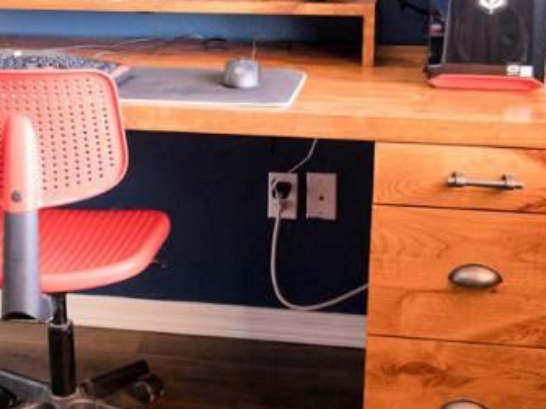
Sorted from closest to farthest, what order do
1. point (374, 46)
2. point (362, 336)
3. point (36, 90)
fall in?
1. point (36, 90)
2. point (374, 46)
3. point (362, 336)

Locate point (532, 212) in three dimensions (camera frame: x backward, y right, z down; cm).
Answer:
(-158, 41, 1)

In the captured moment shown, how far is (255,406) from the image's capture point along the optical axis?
2149mm

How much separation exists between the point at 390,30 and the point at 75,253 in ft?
3.03

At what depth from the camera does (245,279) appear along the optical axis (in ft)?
7.92

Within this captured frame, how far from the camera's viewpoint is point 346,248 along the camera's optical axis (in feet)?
7.73

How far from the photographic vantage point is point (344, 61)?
202 centimetres

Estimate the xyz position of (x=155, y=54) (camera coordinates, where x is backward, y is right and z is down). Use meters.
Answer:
(-2.07, -0.25, -0.32)

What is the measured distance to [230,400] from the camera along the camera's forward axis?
2170 millimetres

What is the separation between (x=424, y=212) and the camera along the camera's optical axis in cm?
160

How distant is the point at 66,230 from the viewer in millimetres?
1791

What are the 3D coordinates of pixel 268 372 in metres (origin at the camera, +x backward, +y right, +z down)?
(-2.29, -0.01, 0.39)

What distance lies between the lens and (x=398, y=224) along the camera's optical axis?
1615 mm

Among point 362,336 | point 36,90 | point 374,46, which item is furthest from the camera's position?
point 362,336

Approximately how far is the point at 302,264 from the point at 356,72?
0.63 meters

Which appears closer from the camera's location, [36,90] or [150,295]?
[36,90]

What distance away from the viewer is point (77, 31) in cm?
228

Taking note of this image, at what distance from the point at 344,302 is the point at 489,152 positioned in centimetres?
91

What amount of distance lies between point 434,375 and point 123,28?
1.11 m

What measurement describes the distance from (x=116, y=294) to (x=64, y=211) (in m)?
0.63

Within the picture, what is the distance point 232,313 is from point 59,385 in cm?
64

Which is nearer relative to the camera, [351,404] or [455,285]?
[455,285]

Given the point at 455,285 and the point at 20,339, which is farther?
the point at 20,339
